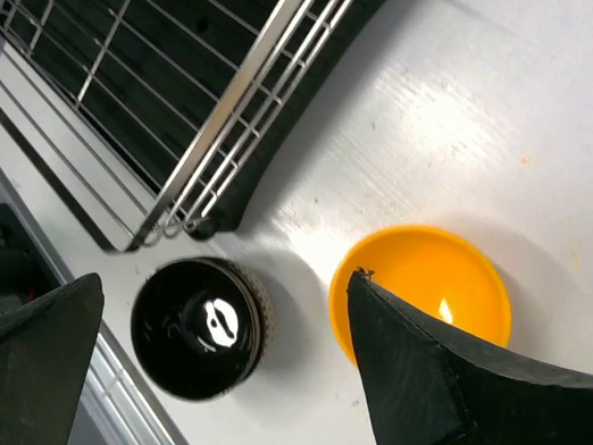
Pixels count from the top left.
object width the black bowl located at (200, 317) (centimetres): 11.7
greater camera distance (the orange bowl located at (429, 267), the black bowl located at (200, 317)): black bowl
the orange bowl located at (429, 267) ↔ the black bowl located at (200, 317) distance (centimetres): 20.0
